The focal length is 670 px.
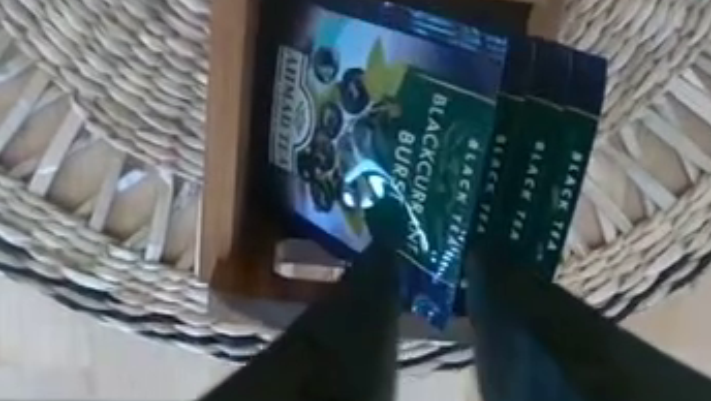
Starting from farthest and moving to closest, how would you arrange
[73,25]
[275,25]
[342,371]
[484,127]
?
[73,25] > [275,25] > [484,127] > [342,371]

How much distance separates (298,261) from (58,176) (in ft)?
0.31

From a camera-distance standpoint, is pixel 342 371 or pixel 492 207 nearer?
pixel 342 371

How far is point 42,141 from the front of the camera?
21.3 centimetres

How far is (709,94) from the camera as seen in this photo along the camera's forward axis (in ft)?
0.71

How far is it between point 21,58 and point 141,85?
1.42 inches

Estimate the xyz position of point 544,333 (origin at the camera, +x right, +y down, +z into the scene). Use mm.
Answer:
(21, 15, 75)

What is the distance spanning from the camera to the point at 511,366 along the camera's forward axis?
0.267ft

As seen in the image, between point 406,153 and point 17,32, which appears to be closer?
point 406,153

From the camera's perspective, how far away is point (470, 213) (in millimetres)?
141

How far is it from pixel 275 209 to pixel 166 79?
0.193 feet

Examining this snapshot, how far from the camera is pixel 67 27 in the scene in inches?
7.83

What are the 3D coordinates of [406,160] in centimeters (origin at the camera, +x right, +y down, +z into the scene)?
(1.1, -0.9, 14.9)

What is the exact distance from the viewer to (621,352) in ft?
0.23

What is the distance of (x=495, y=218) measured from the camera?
0.15 metres

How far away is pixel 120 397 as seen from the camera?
25.9 centimetres

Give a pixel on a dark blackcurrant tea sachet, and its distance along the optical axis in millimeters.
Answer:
[362, 156], 157 millimeters

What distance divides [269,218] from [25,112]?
0.09m
